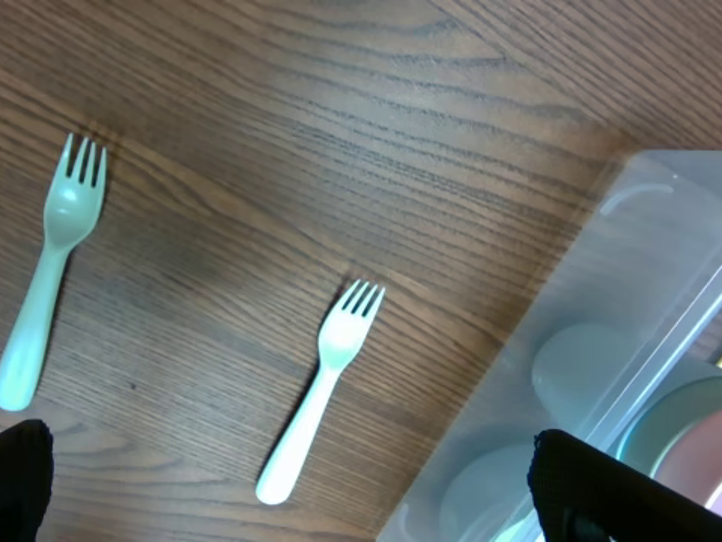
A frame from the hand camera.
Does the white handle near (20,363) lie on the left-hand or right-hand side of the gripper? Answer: Left
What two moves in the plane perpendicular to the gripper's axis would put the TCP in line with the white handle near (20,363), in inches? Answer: Left by 5.7 in; down by 3.3 in
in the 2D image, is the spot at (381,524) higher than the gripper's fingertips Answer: No
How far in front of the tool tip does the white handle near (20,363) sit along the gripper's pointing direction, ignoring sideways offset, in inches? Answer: 5.5 in
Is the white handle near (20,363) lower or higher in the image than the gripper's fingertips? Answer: Higher
